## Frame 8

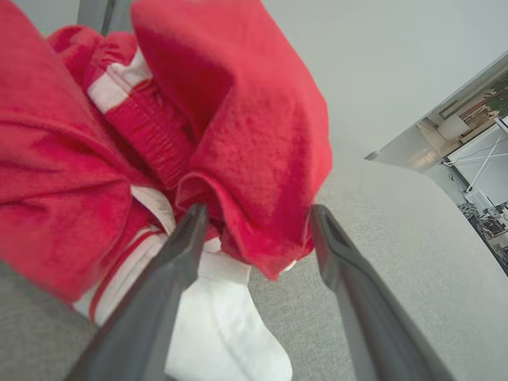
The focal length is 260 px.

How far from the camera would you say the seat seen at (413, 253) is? The camera is 36.3 cm from the seat seen at (413, 253).
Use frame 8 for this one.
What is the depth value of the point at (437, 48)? It's 65.7 cm away.
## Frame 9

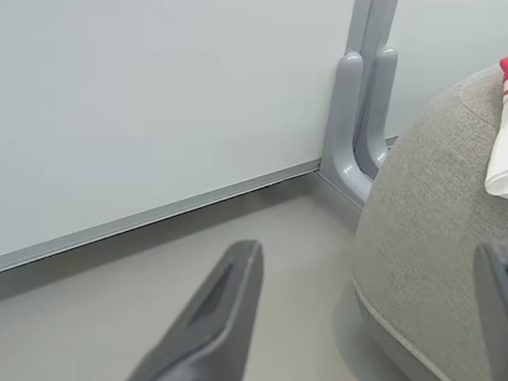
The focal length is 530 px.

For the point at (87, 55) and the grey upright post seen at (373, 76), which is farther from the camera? The grey upright post seen at (373, 76), it's more distant.
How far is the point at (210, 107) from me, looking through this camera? Roughly 60.5 cm.
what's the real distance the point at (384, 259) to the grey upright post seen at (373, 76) It's about 34.8 cm.
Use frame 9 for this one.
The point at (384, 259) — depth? Maybe 44.9 cm.
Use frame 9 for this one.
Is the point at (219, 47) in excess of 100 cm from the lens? nope
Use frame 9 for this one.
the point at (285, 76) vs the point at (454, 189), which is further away The point at (285, 76), by depth.
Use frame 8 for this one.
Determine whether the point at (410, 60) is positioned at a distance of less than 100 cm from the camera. yep
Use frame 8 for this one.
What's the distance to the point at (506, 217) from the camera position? 169.4 cm or so.
